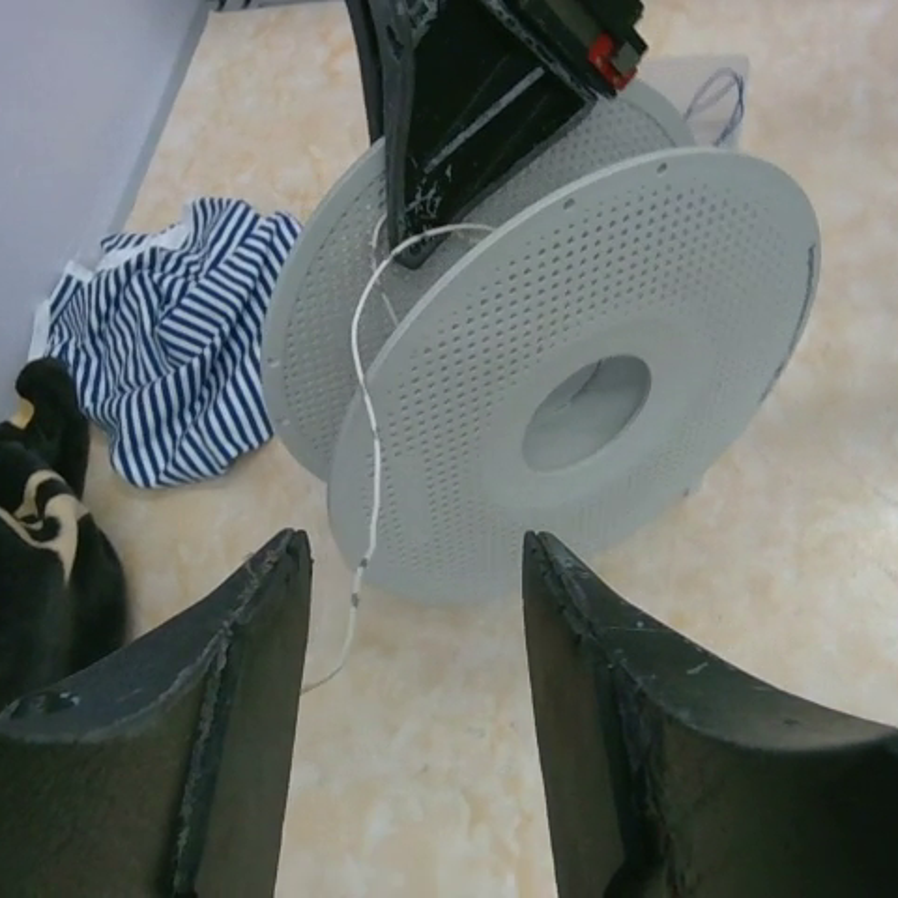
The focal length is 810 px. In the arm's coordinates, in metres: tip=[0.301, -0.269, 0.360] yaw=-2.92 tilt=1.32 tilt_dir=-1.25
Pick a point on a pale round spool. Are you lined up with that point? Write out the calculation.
Pale round spool: pixel (648, 270)
Going straight down, the gripper lands at: (633, 729)
Error right in the image ≈ 0.046 m
Error up in the image ≈ 0.105 m
Image right, in the arm's axes = (cos(yaw), sin(yaw)) = (cos(-2.92), sin(-2.92)) = (-0.976, -0.220)
Image up, in the arm's axes = (-sin(yaw), cos(yaw)) = (0.220, -0.976)
Move = error right · image right + error up · image up = 0.046 · (-0.976, -0.220) + 0.105 · (0.220, -0.976) = (-0.022, -0.113) m
Target = tip + move = (0.301, -0.269) + (-0.022, -0.113) = (0.279, -0.382) m
Length of the move = √((-0.022)² + (-0.113)²) = 0.115 m
Lined up (within 0.02 m)? 0.115 ≥ 0.02, so no
